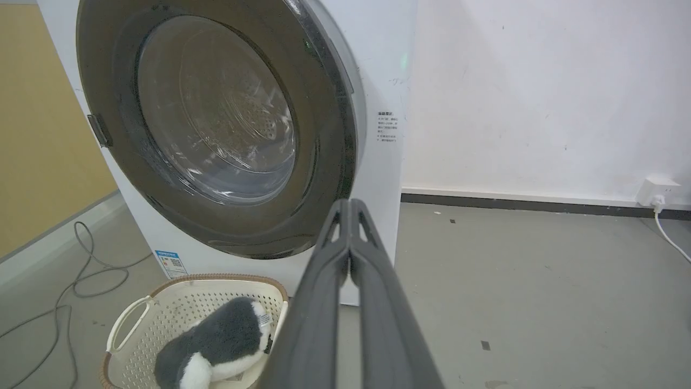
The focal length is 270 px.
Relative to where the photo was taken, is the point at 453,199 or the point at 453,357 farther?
the point at 453,199

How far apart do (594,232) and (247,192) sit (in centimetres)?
111.8

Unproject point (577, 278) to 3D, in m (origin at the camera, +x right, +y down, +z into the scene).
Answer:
(0.655, 0.240, 0.718)

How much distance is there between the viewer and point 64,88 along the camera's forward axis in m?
0.859

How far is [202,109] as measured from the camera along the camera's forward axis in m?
0.483

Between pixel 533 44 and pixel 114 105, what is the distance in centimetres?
100.0

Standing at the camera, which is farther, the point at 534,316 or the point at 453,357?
the point at 534,316

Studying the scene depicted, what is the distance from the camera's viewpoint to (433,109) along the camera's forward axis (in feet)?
2.813

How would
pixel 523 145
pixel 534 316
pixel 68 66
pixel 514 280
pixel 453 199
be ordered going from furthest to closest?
pixel 453 199, pixel 523 145, pixel 514 280, pixel 534 316, pixel 68 66

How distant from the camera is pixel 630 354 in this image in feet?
1.742

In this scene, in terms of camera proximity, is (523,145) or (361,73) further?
(523,145)

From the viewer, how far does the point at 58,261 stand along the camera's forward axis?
857mm

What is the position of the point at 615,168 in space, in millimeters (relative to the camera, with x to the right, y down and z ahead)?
(917, -83, 853)

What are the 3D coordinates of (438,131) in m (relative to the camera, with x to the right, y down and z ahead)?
(0.315, -0.208, 0.890)

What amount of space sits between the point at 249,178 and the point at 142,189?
208mm

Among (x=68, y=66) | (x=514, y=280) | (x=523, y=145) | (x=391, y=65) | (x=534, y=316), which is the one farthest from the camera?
(x=523, y=145)

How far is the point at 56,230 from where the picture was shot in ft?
2.957

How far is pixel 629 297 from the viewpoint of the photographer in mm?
649

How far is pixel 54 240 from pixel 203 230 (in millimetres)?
862

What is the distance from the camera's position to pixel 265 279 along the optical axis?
1.856 ft

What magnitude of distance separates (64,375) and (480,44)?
4.348 feet

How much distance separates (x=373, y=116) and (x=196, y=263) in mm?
577

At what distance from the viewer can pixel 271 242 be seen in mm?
467
